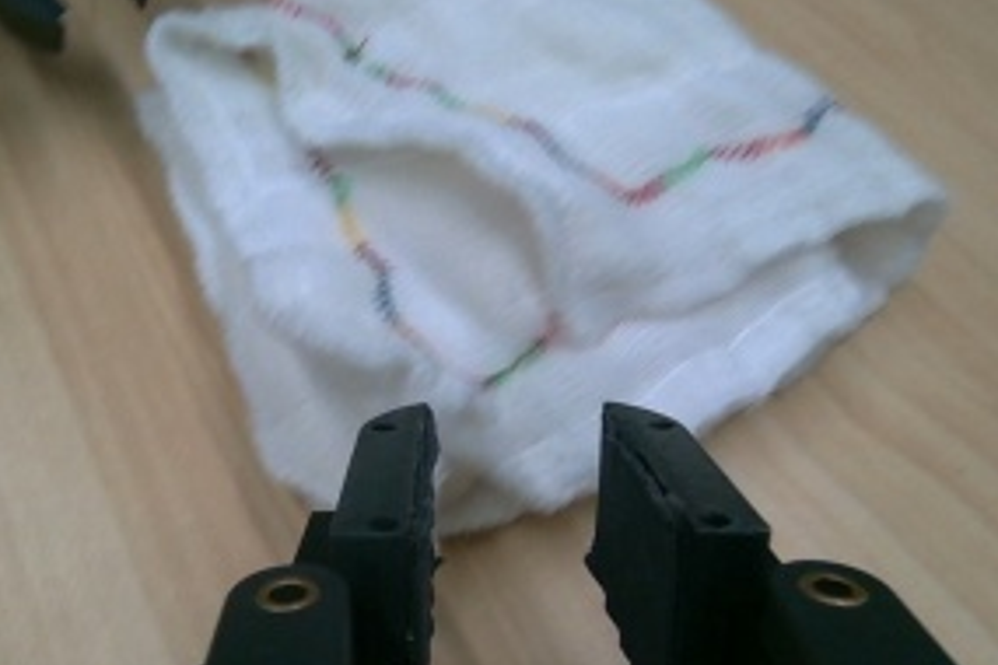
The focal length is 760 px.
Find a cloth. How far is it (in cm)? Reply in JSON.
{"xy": [541, 211], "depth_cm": 14.7}
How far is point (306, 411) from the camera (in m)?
0.136
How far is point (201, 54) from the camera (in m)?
0.177
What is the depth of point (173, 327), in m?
0.166
